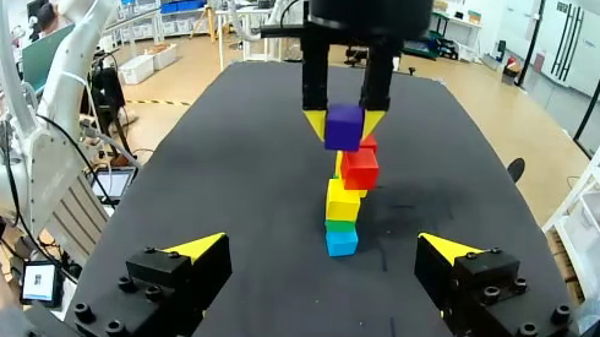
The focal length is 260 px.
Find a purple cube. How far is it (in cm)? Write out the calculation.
Position in the image: (344, 118)
Endpoints: (342, 149), (346, 104)
Span in the image = sqrt((346 - 342)^2 + (149 - 104)^2) = 45 px
True span: about 4.0 cm
Distance = focal length * true span / span in the image = 260 * 4.0 / 45 = 23.1 cm
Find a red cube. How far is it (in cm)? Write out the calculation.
Position in the image: (358, 164)
Endpoints: (360, 148), (360, 189)
Span in the image = 189 - 148 = 41 px
True span: about 3.9 cm
Distance = focal length * true span / span in the image = 260 * 3.9 / 41 = 24.7 cm
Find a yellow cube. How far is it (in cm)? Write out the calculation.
Position in the image: (342, 201)
Endpoints: (327, 199), (359, 201)
Span in the image = sqrt((359 - 327)^2 + (201 - 199)^2) = 32 px
True span: about 3.1 cm
Distance = focal length * true span / span in the image = 260 * 3.1 / 32 = 25.2 cm
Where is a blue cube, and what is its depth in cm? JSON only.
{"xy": [342, 242], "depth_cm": 27.0}
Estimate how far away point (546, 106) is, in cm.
291.4
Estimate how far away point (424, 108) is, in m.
0.615
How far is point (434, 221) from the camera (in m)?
0.338
